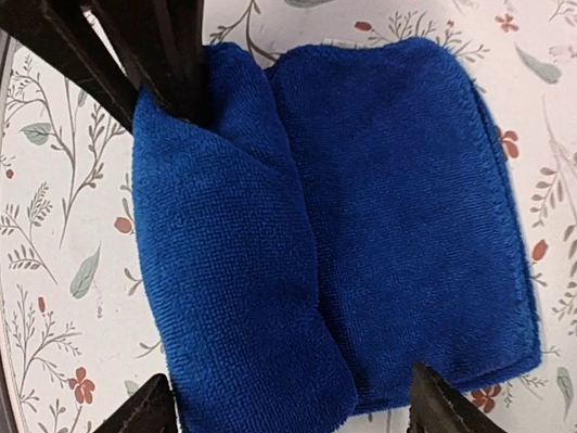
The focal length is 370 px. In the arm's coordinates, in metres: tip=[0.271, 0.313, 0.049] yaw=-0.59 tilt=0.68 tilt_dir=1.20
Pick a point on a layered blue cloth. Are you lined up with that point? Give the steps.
Layered blue cloth: at (331, 243)
Where the gripper would land, going straight down: (292, 391)
Offset right in the picture: about 0.010 m
Offset up in the picture: about 0.045 m
Picture right, in the arm's axes = (cos(yaw), sin(yaw)) = (cos(-0.59), sin(-0.59)) = (0.831, -0.556)
Picture up, in the arm's axes = (-sin(yaw), cos(yaw)) = (0.556, 0.831)
Move = offset right * picture right + offset up * picture up = 0.010 * (0.831, -0.556) + 0.045 * (0.556, 0.831) = (0.033, 0.032) m
Goal = tip + move = (0.271, 0.313) + (0.033, 0.032) = (0.304, 0.345) m
Distance to move = sqrt(0.033^2 + 0.032^2) = 0.046 m
Lined up (within 0.02 m)? 0.046 >= 0.02, so no
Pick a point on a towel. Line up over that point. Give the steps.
Towel: at (424, 280)
Where the gripper would land, going straight down: (292, 391)
Offset right in the picture: about 0.044 m
Offset up in the picture: about 0.029 m
Picture right, in the arm's axes = (cos(yaw), sin(yaw)) = (cos(-0.59), sin(-0.59)) = (0.831, -0.556)
Picture up, in the arm's axes = (-sin(yaw), cos(yaw)) = (0.556, 0.831)
Move = offset right * picture right + offset up * picture up = 0.044 * (0.831, -0.556) + 0.029 * (0.556, 0.831) = (0.053, 0.000) m
Goal = tip + move = (0.271, 0.313) + (0.053, 0.000) = (0.324, 0.313) m
Distance to move = sqrt(0.053^2 + 0.000^2) = 0.053 m
Lined up before moving (within 0.02 m)? 0.053 >= 0.02, so no
